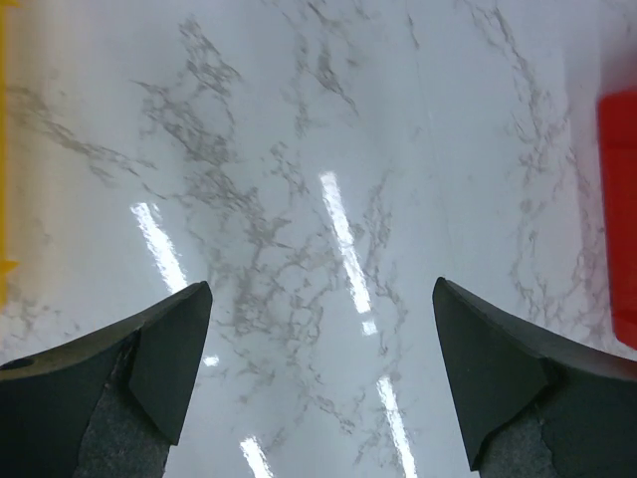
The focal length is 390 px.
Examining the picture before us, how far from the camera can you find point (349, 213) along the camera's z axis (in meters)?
0.304

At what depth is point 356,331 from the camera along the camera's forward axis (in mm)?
330

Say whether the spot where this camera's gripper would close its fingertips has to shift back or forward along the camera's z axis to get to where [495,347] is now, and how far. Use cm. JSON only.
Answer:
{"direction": "back", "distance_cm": 5.3}

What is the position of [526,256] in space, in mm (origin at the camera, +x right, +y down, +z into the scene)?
(188, 15, 361)

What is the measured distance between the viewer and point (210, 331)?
296mm

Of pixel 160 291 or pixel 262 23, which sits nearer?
pixel 262 23

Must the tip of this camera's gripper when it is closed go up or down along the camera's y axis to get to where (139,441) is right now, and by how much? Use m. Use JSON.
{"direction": "down", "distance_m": 0.030}

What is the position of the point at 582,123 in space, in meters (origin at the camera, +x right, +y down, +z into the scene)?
(0.230, -0.104, 0.344)

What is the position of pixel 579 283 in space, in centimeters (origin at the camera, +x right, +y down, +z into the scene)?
(25.7, 4.3, 38.8)

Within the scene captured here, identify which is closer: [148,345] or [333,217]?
[148,345]

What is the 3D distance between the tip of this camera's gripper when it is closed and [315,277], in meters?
0.160

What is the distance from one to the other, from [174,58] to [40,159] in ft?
0.345

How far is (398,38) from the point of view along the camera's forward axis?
28.3 cm

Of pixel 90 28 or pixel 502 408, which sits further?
pixel 90 28

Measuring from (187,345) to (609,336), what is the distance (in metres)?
0.465

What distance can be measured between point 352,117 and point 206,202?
12.3cm

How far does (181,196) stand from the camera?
0.879ft

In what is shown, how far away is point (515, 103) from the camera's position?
0.321 metres

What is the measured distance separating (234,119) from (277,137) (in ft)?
0.103

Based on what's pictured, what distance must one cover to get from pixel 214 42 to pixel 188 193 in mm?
100

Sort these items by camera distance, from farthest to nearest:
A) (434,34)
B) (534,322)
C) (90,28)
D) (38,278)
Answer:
1. (534,322)
2. (434,34)
3. (38,278)
4. (90,28)

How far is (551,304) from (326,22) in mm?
331

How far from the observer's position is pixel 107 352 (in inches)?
3.20

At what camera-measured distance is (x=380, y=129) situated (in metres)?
0.295

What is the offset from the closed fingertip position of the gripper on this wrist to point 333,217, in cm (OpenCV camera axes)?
(0.9, -3.6, 15.2)

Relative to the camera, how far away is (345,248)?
0.310m

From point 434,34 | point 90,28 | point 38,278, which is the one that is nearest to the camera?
point 90,28
